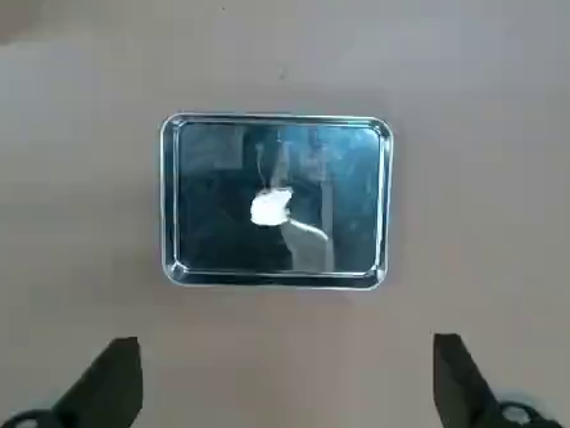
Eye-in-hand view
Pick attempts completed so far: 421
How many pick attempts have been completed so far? So far, 421 pick attempts have been completed.
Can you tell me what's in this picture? A shiny rectangular metal tray with a bright white patch near its middle sits on a plain beige surface, with dark gripper fingers at the bottom corners.
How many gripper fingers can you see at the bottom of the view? Two fingers.
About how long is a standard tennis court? A standard tennis court is about 23.8 metres (78 feet) long.
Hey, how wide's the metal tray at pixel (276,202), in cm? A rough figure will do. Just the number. 27
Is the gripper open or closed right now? The gripper is open.
